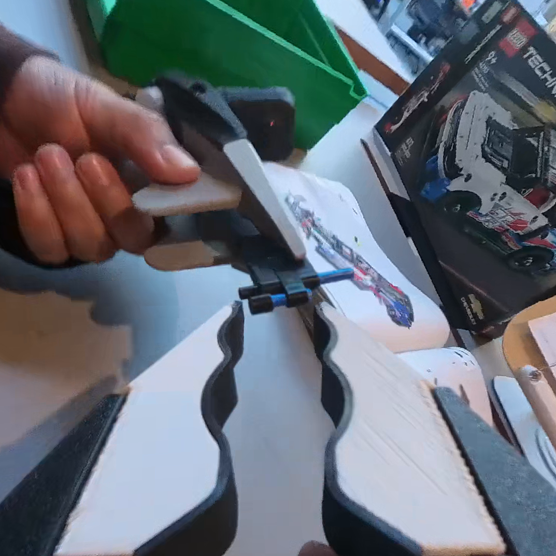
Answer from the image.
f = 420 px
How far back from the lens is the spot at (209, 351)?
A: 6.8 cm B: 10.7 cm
B: 10.7 cm
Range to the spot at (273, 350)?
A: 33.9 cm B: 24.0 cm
A: 33.9 cm
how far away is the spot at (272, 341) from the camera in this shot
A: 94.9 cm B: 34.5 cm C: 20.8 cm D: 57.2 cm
B: 34.5 cm
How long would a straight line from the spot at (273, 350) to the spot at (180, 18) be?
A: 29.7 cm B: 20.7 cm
A: 29.7 cm
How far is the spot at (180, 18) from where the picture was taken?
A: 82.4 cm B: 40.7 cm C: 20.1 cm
B: 40.7 cm
